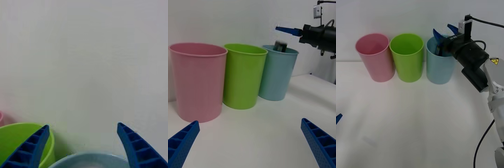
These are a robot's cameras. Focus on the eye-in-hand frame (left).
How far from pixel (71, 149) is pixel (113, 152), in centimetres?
Approx. 9.9 cm.
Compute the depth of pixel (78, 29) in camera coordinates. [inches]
Approx. 8.6 in.
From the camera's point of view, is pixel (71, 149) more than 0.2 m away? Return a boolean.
True
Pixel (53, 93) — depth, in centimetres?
Approx. 27.8 cm.
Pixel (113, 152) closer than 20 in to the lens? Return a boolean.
True
